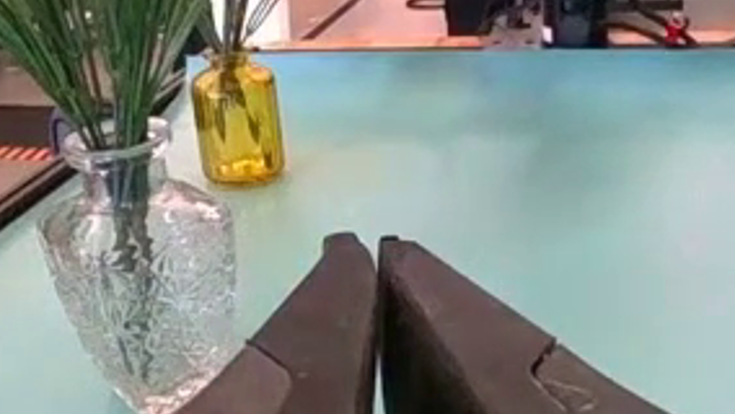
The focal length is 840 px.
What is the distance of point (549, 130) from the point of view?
0.63 metres

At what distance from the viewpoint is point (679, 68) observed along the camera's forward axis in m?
0.72

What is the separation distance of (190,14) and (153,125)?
0.05m

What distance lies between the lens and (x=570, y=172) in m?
0.57

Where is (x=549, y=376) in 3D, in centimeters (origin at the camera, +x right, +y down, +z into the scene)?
(1.5, 1.4, 7.1)

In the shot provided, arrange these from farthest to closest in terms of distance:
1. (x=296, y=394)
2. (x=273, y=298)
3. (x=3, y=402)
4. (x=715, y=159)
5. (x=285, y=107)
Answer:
(x=285, y=107) > (x=715, y=159) > (x=273, y=298) > (x=3, y=402) > (x=296, y=394)

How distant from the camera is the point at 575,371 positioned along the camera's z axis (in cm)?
7.3

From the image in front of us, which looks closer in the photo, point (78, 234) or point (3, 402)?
point (78, 234)

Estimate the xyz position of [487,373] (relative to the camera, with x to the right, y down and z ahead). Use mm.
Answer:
(10, 14, 71)

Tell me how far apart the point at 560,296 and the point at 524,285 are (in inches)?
0.81

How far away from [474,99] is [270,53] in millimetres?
262

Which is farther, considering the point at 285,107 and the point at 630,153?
the point at 285,107

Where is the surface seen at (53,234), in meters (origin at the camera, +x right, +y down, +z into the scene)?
(-0.135, 0.012, 0.353)

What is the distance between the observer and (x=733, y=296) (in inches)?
16.87

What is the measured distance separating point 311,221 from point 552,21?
33.8cm

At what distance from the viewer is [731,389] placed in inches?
14.55

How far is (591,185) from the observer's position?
0.55m

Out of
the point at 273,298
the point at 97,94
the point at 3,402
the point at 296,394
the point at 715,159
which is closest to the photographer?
the point at 296,394

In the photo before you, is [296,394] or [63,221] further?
[63,221]

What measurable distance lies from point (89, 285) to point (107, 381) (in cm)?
6.0

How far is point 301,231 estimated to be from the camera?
527mm

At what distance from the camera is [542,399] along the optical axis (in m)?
0.07

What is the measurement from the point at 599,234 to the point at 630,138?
0.463 feet
